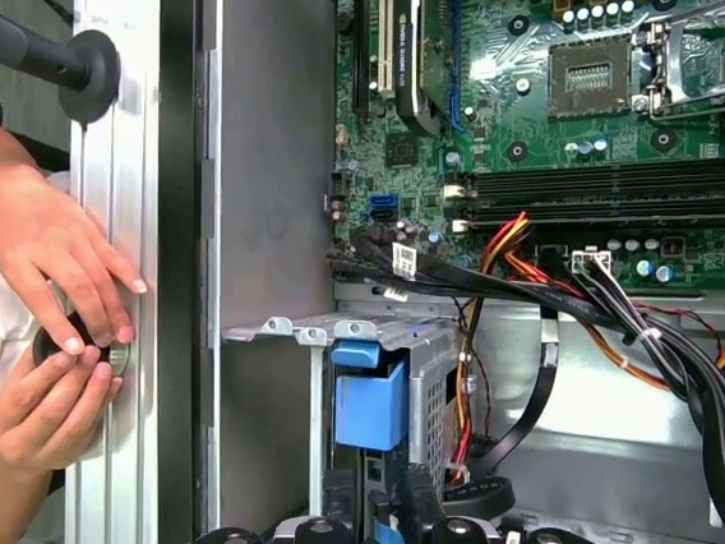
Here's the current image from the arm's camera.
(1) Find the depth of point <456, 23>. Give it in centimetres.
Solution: 31
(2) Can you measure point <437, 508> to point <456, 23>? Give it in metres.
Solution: 0.28
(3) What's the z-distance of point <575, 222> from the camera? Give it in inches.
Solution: 10
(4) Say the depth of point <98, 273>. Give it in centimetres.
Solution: 41
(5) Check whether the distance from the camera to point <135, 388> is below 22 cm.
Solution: No.
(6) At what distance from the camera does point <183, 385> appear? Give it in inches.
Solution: 8
